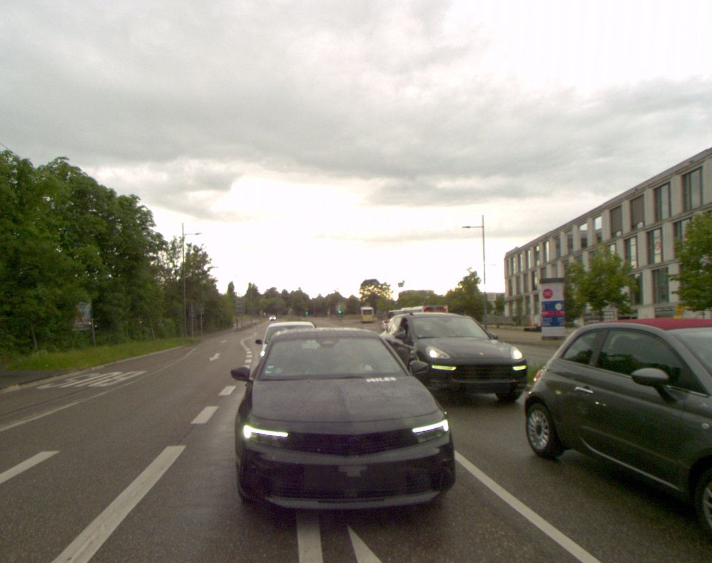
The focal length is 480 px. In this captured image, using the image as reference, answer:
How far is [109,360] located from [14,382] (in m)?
6.31

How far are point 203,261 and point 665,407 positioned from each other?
57132 mm

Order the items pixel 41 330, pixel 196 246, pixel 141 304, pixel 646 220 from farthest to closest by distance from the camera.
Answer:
pixel 196 246, pixel 646 220, pixel 141 304, pixel 41 330

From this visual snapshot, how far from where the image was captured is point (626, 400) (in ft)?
13.3

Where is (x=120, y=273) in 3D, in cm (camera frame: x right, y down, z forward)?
(-1915, -58, 3675)

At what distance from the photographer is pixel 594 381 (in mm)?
4676

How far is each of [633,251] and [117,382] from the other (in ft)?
186

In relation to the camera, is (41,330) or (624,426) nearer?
(624,426)

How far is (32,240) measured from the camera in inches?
948

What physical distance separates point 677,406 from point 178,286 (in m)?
57.9

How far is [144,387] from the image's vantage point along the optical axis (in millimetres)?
12773

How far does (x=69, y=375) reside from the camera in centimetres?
1520

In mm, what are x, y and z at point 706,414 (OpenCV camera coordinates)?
(2310, 912, 3523)

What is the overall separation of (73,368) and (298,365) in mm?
14802

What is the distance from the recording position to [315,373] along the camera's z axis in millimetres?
6370

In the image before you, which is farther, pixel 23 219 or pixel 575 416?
pixel 23 219

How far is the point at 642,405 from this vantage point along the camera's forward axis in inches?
150

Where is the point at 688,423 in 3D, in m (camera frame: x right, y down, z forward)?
(2.26, 1.01, 3.62)

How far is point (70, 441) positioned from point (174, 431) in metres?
1.55

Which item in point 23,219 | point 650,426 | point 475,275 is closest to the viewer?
point 650,426

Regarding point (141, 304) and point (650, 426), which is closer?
point (650, 426)

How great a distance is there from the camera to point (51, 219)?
28533 mm

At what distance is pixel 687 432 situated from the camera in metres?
3.49
